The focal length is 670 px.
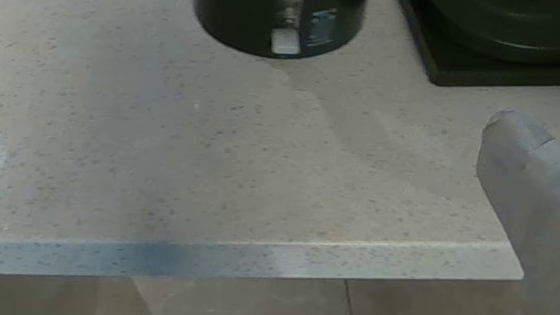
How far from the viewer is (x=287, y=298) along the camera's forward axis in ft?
4.367

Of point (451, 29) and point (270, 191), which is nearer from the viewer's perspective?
point (270, 191)

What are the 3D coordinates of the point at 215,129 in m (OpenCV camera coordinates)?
(-0.044, -0.018, 0.442)

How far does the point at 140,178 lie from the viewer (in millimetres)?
405

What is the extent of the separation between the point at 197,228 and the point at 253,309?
0.960 m

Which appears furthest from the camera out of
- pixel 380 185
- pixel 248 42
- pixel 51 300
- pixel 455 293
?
pixel 455 293

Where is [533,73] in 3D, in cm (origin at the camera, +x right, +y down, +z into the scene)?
(17.4, -5.8, 49.6)

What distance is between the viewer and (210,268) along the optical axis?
39.4cm

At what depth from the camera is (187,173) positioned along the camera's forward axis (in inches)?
16.24

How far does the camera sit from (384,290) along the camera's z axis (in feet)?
4.483

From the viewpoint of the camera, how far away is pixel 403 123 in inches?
18.35

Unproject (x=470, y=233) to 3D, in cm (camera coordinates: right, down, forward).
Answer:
(10.9, 4.5, 40.8)

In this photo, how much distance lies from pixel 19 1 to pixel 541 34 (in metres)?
0.399

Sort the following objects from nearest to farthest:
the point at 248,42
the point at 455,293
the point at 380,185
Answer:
1. the point at 380,185
2. the point at 248,42
3. the point at 455,293

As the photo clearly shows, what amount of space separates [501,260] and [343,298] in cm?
95.6

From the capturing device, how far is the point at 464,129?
46.9 centimetres

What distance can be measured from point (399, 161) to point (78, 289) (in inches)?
31.22

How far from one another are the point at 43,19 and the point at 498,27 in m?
0.343

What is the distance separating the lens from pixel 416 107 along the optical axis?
1.571 feet

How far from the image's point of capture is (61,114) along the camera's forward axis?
0.434 meters

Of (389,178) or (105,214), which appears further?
(389,178)

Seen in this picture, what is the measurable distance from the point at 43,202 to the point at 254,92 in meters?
0.169

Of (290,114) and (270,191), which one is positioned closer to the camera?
(270,191)
